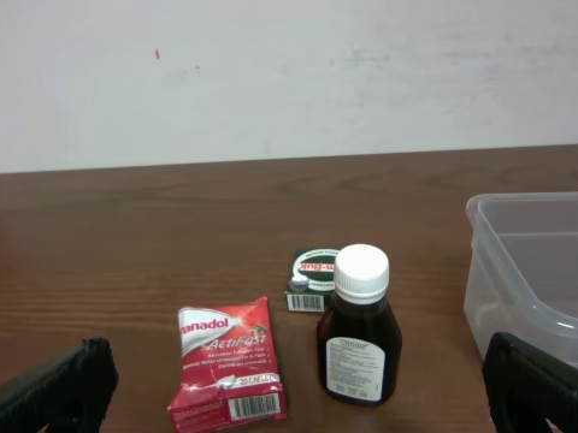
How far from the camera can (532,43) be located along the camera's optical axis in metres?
0.524

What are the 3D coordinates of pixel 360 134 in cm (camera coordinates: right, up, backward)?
(10.9, 12.6, -59.6)

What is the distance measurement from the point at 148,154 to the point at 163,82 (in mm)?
120

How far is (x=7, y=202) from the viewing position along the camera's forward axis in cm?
55.5

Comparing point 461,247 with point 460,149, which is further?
point 460,149

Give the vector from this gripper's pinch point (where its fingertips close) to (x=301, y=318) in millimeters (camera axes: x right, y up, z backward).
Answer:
(11, -52, -234)

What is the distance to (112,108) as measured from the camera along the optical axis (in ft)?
1.925

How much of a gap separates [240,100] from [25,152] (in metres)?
0.364

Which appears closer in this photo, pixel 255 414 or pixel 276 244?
pixel 255 414

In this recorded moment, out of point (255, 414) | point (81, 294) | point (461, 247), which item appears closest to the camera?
point (255, 414)

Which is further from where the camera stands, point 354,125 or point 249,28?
point 354,125

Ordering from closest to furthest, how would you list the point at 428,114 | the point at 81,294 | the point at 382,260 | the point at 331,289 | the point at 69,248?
the point at 382,260, the point at 331,289, the point at 81,294, the point at 69,248, the point at 428,114

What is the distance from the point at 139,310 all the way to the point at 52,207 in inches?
10.99

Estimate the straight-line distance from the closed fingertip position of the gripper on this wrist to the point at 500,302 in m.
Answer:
0.198

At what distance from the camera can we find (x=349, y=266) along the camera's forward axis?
0.211 meters

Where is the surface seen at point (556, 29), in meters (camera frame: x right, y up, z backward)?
(0.357, 0.250, -0.515)

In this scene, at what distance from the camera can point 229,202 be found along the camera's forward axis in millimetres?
512

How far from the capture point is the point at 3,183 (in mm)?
614

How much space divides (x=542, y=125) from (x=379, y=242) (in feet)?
1.210

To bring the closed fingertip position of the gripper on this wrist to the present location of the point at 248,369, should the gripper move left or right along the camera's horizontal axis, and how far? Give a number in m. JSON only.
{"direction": "left", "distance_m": 0.025}

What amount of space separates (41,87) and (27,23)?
85mm

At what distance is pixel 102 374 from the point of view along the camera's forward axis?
9.1 cm

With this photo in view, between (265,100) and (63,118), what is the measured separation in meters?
0.313

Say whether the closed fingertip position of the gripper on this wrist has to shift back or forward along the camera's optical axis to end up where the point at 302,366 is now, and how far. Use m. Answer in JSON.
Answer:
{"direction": "forward", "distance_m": 0.193}

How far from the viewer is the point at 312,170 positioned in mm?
579

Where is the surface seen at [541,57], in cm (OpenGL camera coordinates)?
(34.7, 22.0, -53.3)

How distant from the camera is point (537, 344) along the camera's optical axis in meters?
0.207
